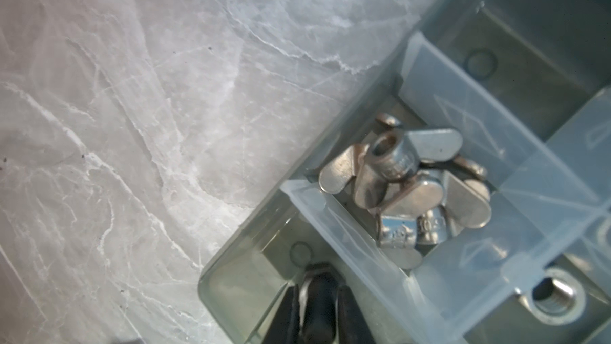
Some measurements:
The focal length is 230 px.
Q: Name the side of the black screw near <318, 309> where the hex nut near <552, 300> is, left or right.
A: Right
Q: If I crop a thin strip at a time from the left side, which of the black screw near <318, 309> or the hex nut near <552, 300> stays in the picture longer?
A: The hex nut
